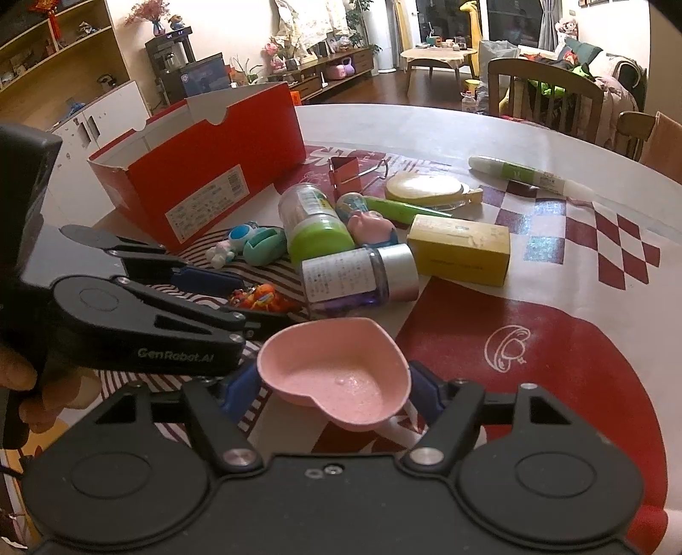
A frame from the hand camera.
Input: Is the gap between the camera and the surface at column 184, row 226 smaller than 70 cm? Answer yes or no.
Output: yes
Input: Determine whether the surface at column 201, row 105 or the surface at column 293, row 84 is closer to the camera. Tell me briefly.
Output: The surface at column 201, row 105 is closest.
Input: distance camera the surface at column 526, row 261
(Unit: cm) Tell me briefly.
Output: Maybe 20.2 cm.
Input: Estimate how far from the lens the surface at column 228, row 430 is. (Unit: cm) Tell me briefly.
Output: Around 6.6 cm.
